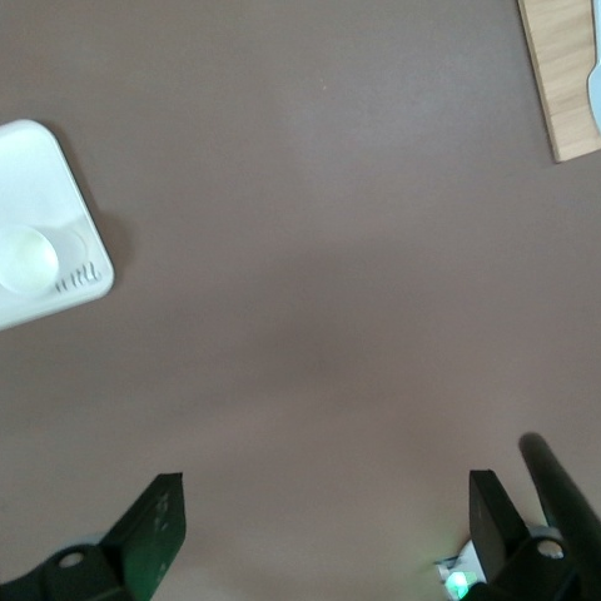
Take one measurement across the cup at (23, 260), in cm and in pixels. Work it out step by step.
Physical size: about 7.6 cm
Edge pixels: (23, 227), (23, 294)
Size in pixels = 294 - 227 = 67 px
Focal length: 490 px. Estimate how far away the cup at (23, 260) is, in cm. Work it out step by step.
Depth = focal length * physical size / size in pixels = 490 * 7.6 / 67 = 55.6 cm
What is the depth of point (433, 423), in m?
0.677
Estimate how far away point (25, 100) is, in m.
0.566
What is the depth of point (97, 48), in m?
0.553
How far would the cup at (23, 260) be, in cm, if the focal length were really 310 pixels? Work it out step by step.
Depth = focal length * physical size / size in pixels = 310 * 7.6 / 67 = 35.2 cm
